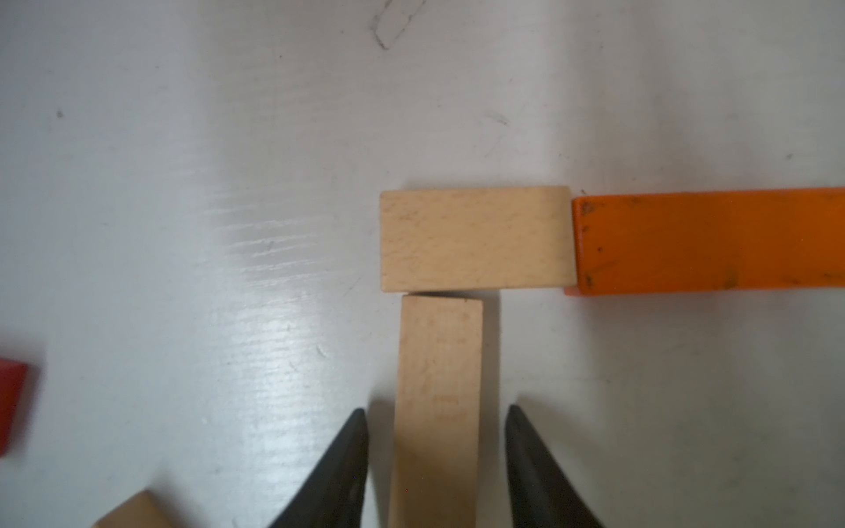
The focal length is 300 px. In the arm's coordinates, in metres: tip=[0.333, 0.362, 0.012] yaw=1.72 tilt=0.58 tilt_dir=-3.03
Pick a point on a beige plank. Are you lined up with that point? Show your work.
Beige plank: pixel (439, 355)
Where the gripper would land: (429, 428)
Gap right in the image ~ 0.003 m
Gap up in the image ~ 0.023 m
Image right, in the arm's axes = (cos(yaw), sin(yaw)) = (cos(1.72), sin(1.72)) = (-0.149, 0.989)
Image up, in the arm's axes = (-sin(yaw), cos(yaw)) = (-0.989, -0.149)
Move = gap right * image right + gap up * image up = 0.003 * (-0.149, 0.989) + 0.023 * (-0.989, -0.149) = (-0.023, 0.000) m
Target = tip + move = (0.333, 0.362) + (-0.023, 0.000) = (0.310, 0.362) m
Length of the move = sqrt((-0.023)**2 + 0.000**2) = 0.023 m
Lined up (within 0.02 m)? 0.023 >= 0.02, so no
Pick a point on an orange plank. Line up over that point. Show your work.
Orange plank: pixel (703, 242)
Where the gripper would land: (429, 428)
Gap right in the image ~ 0.084 m
Gap up in the image ~ 0.055 m
Image right, in the arm's axes = (cos(yaw), sin(yaw)) = (cos(1.72), sin(1.72)) = (-0.149, 0.989)
Image up, in the arm's axes = (-sin(yaw), cos(yaw)) = (-0.989, -0.149)
Move = gap right * image right + gap up * image up = 0.084 * (-0.149, 0.989) + 0.055 * (-0.989, -0.149) = (-0.067, 0.075) m
Target = tip + move = (0.333, 0.362) + (-0.067, 0.075) = (0.266, 0.437) m
Length of the move = sqrt((-0.067)**2 + 0.075**2) = 0.101 m
Already lined up (within 0.02 m)? 0.101 >= 0.02, so no
